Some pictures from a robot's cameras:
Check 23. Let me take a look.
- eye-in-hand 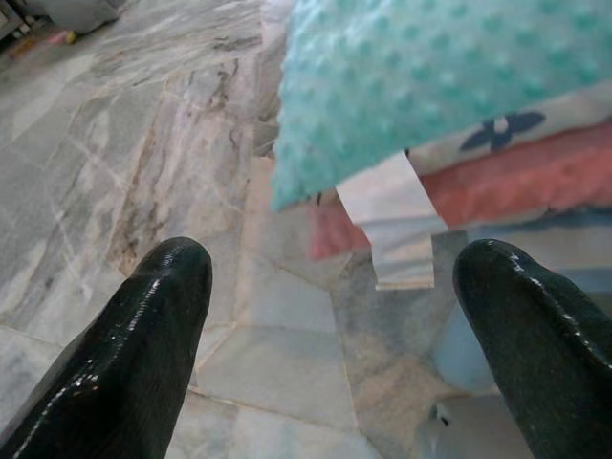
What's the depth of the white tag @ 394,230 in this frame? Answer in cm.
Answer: 25.2cm
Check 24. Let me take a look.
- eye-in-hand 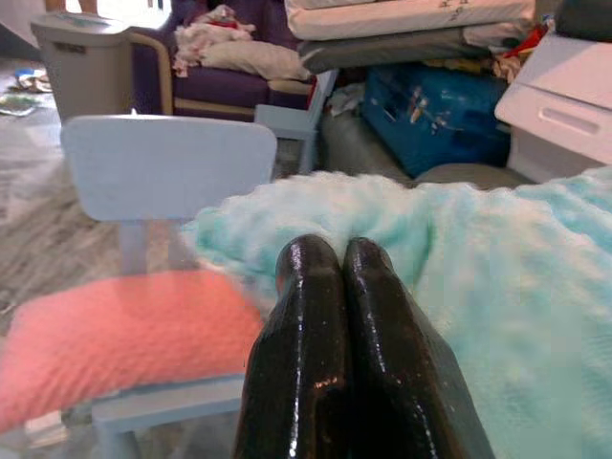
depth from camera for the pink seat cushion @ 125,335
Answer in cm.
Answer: 63.7cm
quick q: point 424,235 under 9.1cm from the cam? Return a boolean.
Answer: false
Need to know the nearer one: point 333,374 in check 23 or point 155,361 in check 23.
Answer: point 155,361 in check 23
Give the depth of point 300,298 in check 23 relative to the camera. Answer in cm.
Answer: 67.9cm
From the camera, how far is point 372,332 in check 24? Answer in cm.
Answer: 6.5cm
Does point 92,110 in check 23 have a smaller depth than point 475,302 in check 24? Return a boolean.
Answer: false
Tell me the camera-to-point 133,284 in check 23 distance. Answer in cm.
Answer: 7.4cm
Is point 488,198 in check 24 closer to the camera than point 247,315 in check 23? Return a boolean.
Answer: true
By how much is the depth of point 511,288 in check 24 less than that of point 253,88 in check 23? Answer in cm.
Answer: 98.6cm
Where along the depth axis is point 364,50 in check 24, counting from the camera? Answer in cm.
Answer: 110.9cm
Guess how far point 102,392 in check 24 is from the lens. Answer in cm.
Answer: 60.1cm
